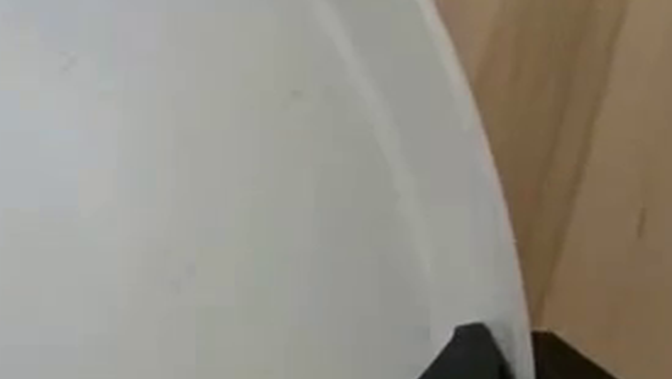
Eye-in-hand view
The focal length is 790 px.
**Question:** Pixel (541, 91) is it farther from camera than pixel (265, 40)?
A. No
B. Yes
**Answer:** B.

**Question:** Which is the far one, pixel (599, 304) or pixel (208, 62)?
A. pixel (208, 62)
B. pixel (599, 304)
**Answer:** B.

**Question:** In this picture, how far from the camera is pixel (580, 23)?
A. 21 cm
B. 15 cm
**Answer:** A.

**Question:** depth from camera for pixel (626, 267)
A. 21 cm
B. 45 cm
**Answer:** A.

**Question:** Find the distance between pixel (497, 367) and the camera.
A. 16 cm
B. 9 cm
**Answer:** B.

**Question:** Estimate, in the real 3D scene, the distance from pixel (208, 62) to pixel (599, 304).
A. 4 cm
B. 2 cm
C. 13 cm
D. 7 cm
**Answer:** C.

